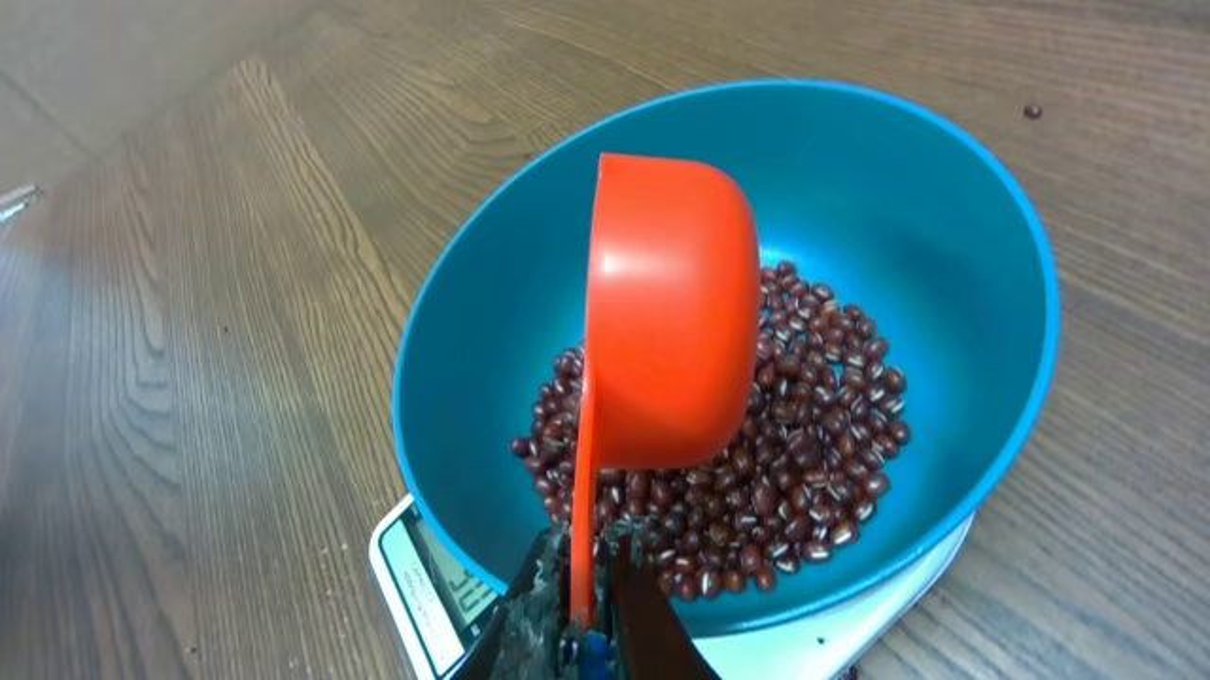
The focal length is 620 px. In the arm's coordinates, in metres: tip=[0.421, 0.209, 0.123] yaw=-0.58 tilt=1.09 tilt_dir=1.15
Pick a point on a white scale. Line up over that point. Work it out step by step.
White scale: pixel (439, 601)
Going straight down, the gripper lands at: (723, 678)
Gap right in the image ≈ -0.100 m
Gap up in the image ≈ 0.027 m
Image right, in the arm's axes = (cos(yaw), sin(yaw)) = (cos(-0.58), sin(-0.58)) = (0.836, -0.548)
Image up, in the arm's axes = (-sin(yaw), cos(yaw)) = (0.548, 0.836)
Move = gap right * image right + gap up * image up = -0.100 * (0.836, -0.548) + 0.027 * (0.548, 0.836) = (-0.069, 0.077) m
New position = tip + move = (0.421, 0.209) + (-0.069, 0.077) = (0.352, 0.286) m
Length of the move = sqrt((-0.069)^2 + 0.077^2) = 0.103 m
Already lined up (within 0.02 m)? 0.103 >= 0.02, so no
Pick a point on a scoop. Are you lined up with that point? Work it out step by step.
Scoop: pixel (674, 248)
Going straight down, the gripper lands at: (723, 678)
Gap right in the image ≈ 0.019 m (measured parallel to the ground, though from here the point appears left of the landing spot)
Gap up in the image ≈ 0.040 m
Image right, in the arm's axes = (cos(yaw), sin(yaw)) = (cos(-0.58), sin(-0.58)) = (0.836, -0.548)
Image up, in the arm's axes = (-sin(yaw), cos(yaw)) = (0.548, 0.836)
Move = gap right * image right + gap up * image up = 0.019 * (0.836, -0.548) + 0.040 * (0.548, 0.836) = (0.038, 0.023) m
New position = tip + move = (0.421, 0.209) + (0.038, 0.023) = (0.459, 0.232) m
Length of the move = sqrt(0.038^2 + 0.023^2) = 0.044 m
Lined up (within 0.02 m)? 0.044 >= 0.02, so no
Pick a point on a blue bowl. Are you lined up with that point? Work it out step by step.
Blue bowl: pixel (897, 214)
Going straight down, the gripper lands at: (723, 678)
Gap right in the image ≈ 0.076 m
Gap up in the image ≈ 0.111 m
Image right, in the arm's axes = (cos(yaw), sin(yaw)) = (cos(-0.58), sin(-0.58)) = (0.836, -0.548)
Image up, in the arm's axes = (-sin(yaw), cos(yaw)) = (0.548, 0.836)
Move = gap right * image right + gap up * image up = 0.076 * (0.836, -0.548) + 0.111 * (0.548, 0.836) = (0.124, 0.051) m
New position = tip + move = (0.421, 0.209) + (0.124, 0.051) = (0.545, 0.260) m
Length of the move = sqrt(0.124^2 + 0.051^2) = 0.134 m
Lined up (within 0.02 m)? 0.134 >= 0.02, so no
